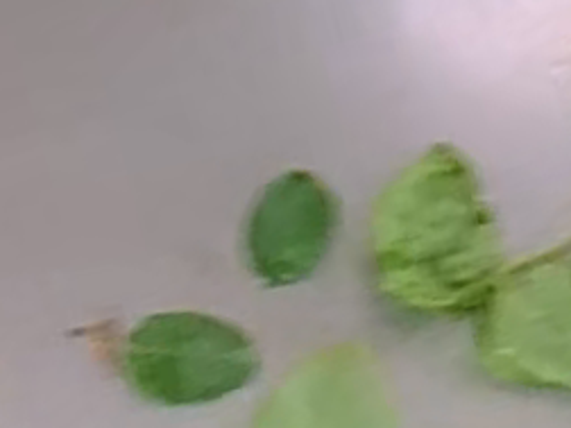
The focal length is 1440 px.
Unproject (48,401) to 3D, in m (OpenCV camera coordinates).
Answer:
(-0.089, 0.071, 0.554)

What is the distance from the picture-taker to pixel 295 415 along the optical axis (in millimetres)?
544

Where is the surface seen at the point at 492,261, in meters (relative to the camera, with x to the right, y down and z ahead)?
(0.085, 0.019, 0.585)

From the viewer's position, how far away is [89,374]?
0.561 metres

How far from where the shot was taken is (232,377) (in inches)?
22.24

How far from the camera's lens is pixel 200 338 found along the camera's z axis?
0.569 metres

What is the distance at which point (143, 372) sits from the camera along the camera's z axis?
0.562 meters

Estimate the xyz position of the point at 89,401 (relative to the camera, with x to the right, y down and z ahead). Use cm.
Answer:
(-7.4, 7.2, 55.6)

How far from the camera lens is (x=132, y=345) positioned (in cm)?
56.7

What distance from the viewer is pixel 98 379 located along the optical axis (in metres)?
0.560

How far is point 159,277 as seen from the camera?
0.578 m

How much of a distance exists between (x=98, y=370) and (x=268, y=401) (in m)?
0.066

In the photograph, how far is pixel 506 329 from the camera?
56.8 cm
